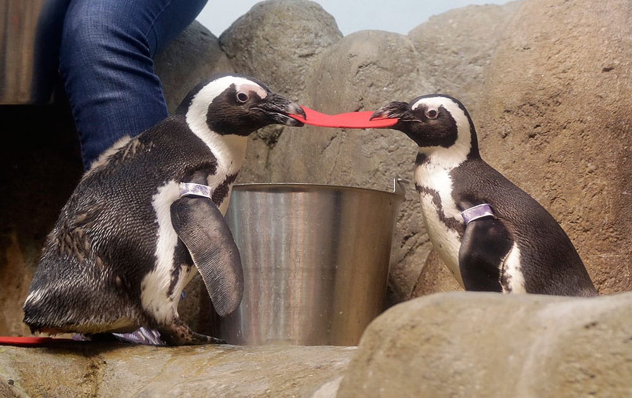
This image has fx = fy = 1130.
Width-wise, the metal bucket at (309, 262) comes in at 0.3 meters.
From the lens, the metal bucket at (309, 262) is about 1.9 meters away.
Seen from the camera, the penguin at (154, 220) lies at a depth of 1.5 meters.
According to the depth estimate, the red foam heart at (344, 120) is 1.6 meters from the camera.
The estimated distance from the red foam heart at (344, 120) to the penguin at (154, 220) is 0.3 meters.
